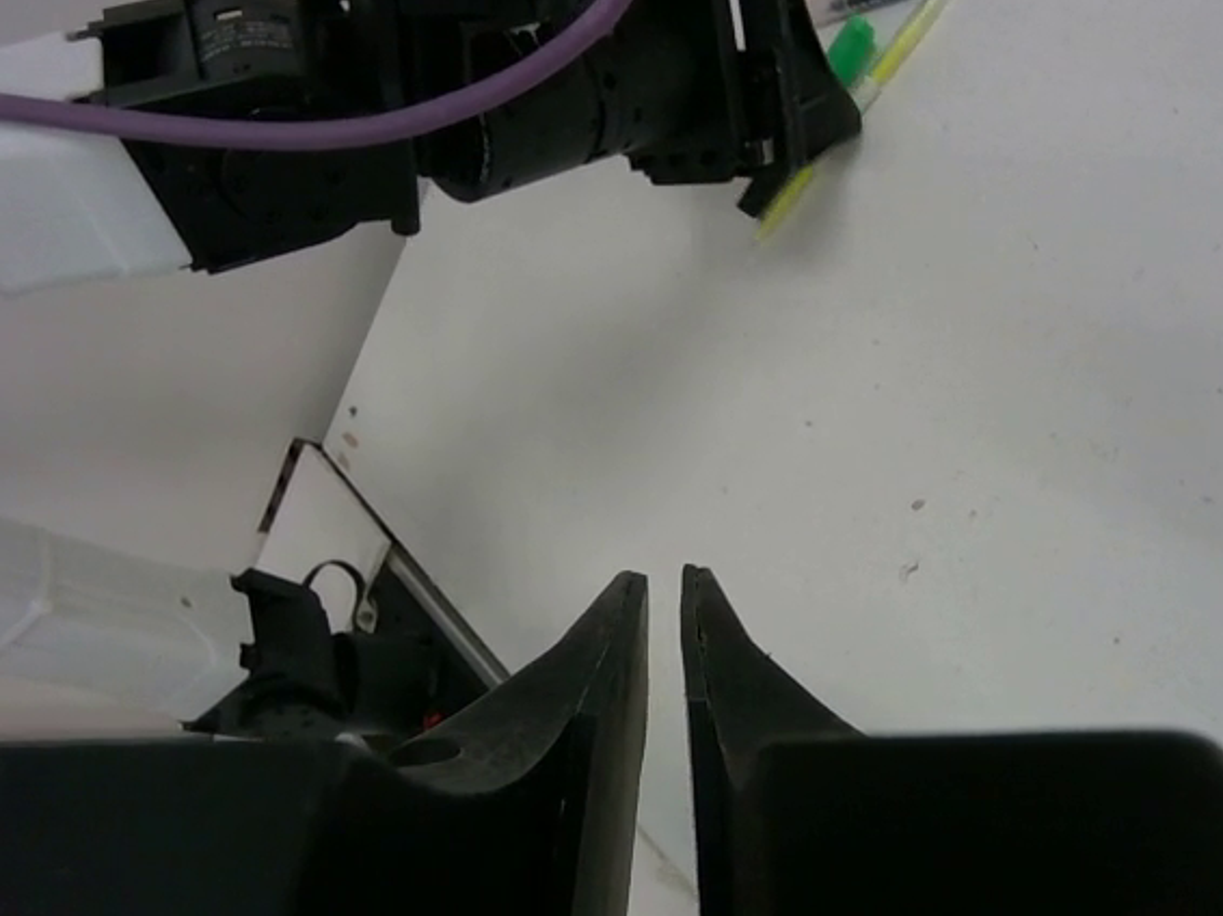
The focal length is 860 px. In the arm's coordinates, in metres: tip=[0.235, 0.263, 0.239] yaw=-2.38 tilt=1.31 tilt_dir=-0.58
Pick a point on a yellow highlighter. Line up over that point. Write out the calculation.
Yellow highlighter: at (919, 22)
Where the gripper would land: (1079, 683)
Gap right in the picture ≈ -0.016 m
Gap up in the picture ≈ 0.307 m
Picture right, in the arm's axes = (cos(yaw), sin(yaw)) = (cos(-2.38), sin(-2.38)) = (-0.724, -0.690)
Picture up, in the arm's axes = (-sin(yaw), cos(yaw)) = (0.690, -0.724)
Move = gap right · picture right + gap up · picture up = -0.016 · (-0.724, -0.690) + 0.307 · (0.690, -0.724) = (0.223, -0.211) m
New position = tip + move = (0.235, 0.263) + (0.223, -0.211) = (0.458, 0.052) m
Distance to move = √(0.223² + (-0.211)²) = 0.307 m
Already lined up (within 0.02 m)? 0.307 ≥ 0.02, so no
